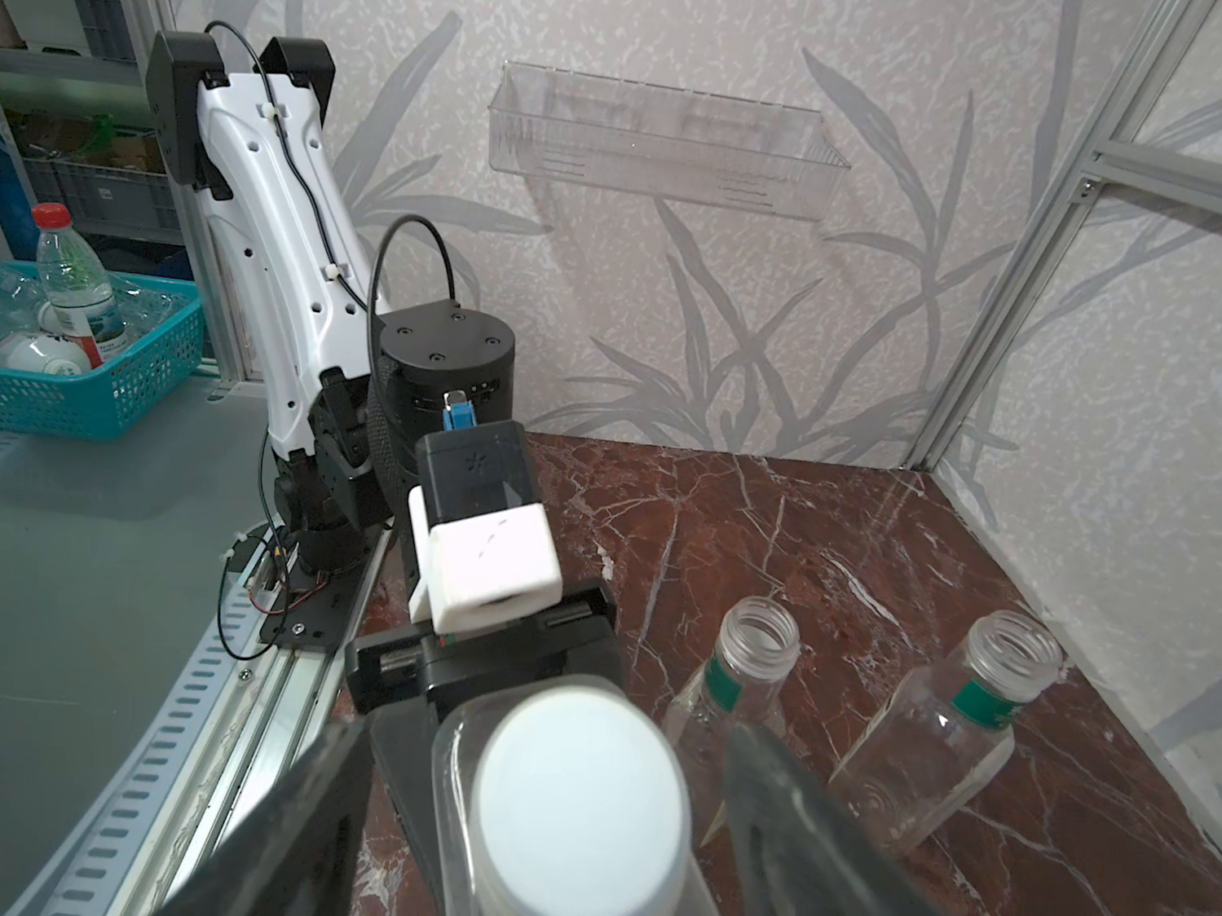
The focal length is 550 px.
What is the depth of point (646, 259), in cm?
71.0
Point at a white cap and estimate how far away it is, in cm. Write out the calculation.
Location: (580, 819)
Opposite edges: (472, 801), (688, 801)
Size in the image = 688 - 472 = 216 px
Actual size ≈ 3.5 cm
Depth = focal length × actual size / size in the image = 550 × 3.5 / 216 = 8.9 cm
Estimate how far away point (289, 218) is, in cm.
33.7
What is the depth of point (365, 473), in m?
0.293
